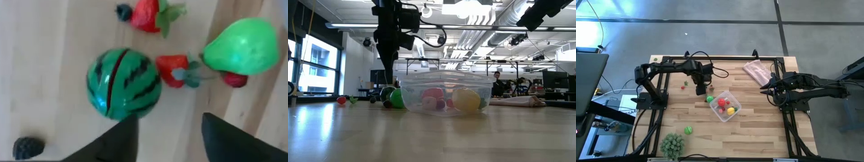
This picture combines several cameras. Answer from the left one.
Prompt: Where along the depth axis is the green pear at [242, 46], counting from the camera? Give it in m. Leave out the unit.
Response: 0.154

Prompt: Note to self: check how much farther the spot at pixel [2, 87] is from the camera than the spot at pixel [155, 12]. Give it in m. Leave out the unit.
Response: 0.043

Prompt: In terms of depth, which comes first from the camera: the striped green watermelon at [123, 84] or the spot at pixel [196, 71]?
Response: striped green watermelon at [123, 84]

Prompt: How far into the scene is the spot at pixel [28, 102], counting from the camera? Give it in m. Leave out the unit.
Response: 0.203

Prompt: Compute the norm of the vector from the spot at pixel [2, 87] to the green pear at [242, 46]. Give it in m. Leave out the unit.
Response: 0.226

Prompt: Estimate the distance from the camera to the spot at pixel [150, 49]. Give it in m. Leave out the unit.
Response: 0.193

